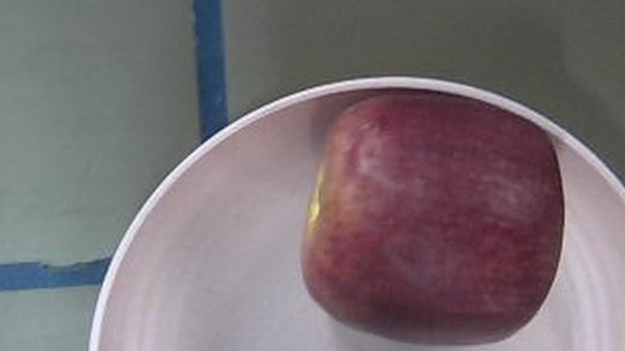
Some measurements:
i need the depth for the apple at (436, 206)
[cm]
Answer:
Approx. 25.2 cm.
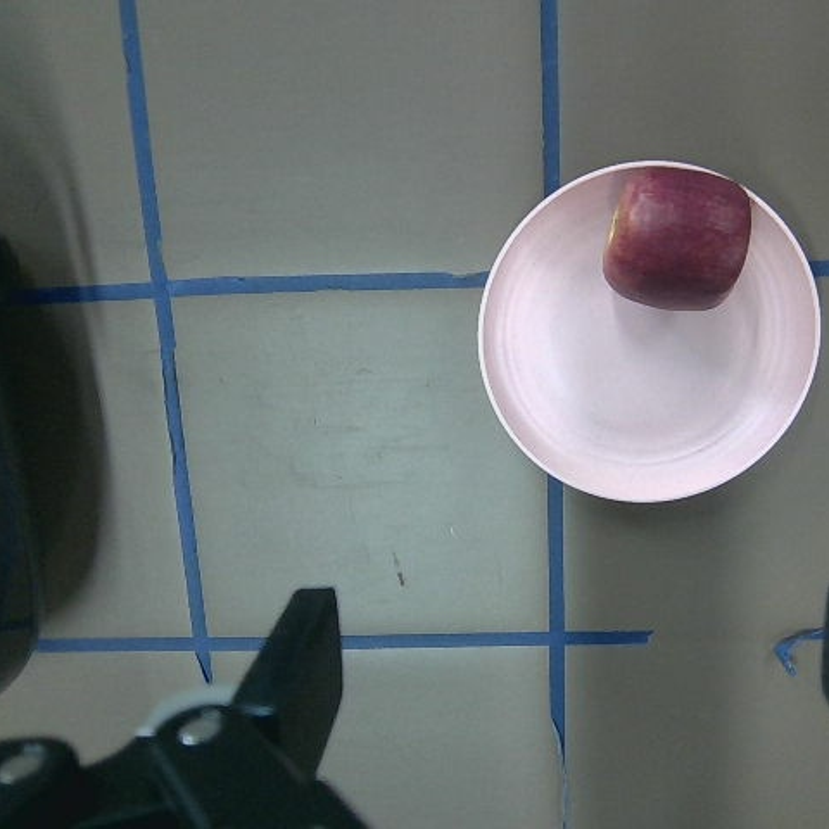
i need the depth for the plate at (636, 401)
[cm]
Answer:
Approx. 49.7 cm.
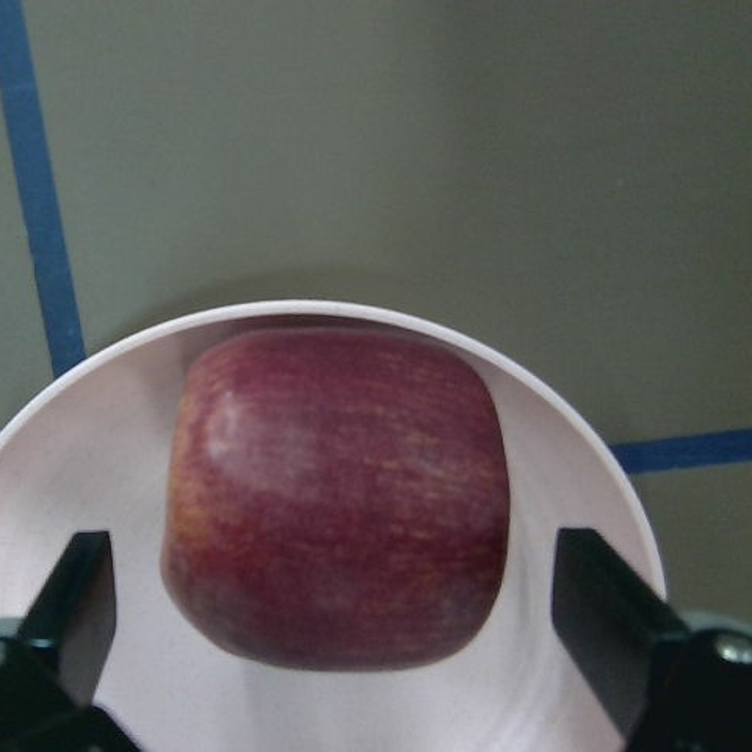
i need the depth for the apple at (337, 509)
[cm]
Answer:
Approx. 12.9 cm.
